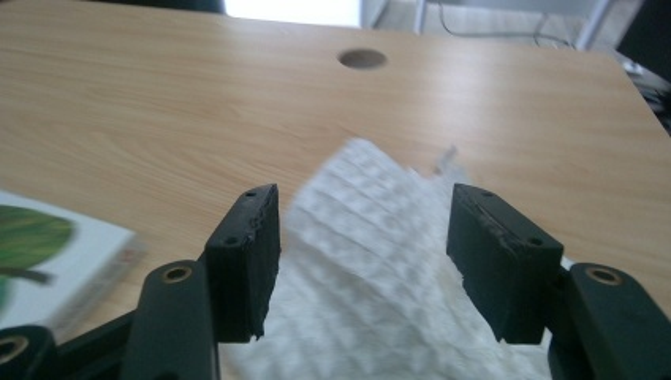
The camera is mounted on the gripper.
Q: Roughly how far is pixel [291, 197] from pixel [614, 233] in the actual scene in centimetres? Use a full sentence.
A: A straight line from pixel [291, 197] to pixel [614, 233] would be 18.6 cm long.
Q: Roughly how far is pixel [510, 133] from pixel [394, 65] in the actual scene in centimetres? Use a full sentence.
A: A straight line from pixel [510, 133] to pixel [394, 65] would be 13.6 cm long.
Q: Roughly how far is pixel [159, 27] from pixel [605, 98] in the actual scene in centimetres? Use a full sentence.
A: A straight line from pixel [159, 27] to pixel [605, 98] would be 48.5 cm long.
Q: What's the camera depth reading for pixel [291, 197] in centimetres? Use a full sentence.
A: The distance from the camera to pixel [291, 197] is 21.4 cm.
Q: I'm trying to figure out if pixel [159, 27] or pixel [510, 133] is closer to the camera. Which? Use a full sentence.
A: Between pixel [510, 133] and pixel [159, 27], the nearer to the camera turns out to be pixel [510, 133].
